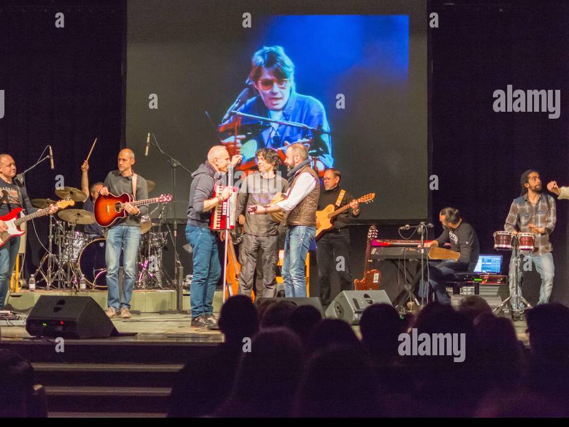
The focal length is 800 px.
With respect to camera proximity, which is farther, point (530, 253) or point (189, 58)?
point (189, 58)

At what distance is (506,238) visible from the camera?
8492 millimetres

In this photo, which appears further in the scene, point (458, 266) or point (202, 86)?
point (202, 86)

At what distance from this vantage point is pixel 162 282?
1119 cm

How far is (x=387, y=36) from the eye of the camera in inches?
432

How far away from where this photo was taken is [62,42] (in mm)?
11745

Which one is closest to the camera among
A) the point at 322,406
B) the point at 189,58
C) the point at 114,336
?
the point at 322,406

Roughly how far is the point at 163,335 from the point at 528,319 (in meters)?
3.27

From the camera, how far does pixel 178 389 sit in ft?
12.4

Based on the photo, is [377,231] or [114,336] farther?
[377,231]

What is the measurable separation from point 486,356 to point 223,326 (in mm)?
1350

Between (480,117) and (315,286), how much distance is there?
3.47 metres

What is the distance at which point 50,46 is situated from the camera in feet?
38.5

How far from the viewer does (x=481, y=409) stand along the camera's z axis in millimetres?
3078

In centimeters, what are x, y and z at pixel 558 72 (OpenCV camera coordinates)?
(363, -187, 1078)

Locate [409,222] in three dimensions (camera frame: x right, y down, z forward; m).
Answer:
(1.71, 0.12, 11.01)

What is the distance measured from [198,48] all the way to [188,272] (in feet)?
10.6

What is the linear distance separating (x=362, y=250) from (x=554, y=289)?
2607 millimetres

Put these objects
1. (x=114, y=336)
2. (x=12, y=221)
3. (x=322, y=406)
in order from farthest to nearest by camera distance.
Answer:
1. (x=12, y=221)
2. (x=114, y=336)
3. (x=322, y=406)

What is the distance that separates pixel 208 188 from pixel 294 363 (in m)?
3.92

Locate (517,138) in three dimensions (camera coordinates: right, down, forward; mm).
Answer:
(3302, -1058, 11491)

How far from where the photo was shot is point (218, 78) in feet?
36.1

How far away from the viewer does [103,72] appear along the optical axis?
12.0 meters
